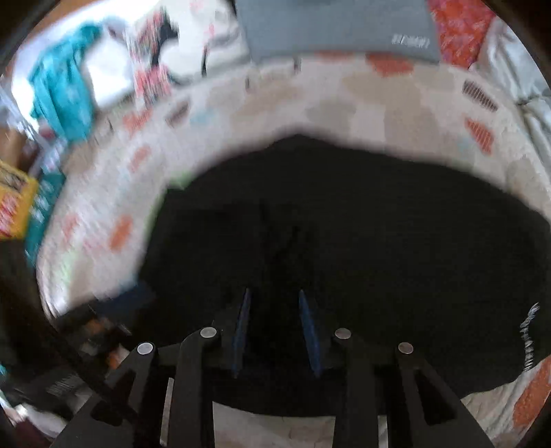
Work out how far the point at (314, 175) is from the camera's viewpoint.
0.171 metres
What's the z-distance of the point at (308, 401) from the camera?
0.103 metres
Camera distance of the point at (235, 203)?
0.180 metres
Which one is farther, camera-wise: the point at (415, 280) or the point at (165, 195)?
the point at (165, 195)
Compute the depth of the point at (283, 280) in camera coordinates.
0.142 metres
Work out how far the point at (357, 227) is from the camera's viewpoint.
0.144 metres
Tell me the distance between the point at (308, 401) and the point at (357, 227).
0.124 metres
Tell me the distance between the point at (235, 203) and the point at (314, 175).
0.072 metres
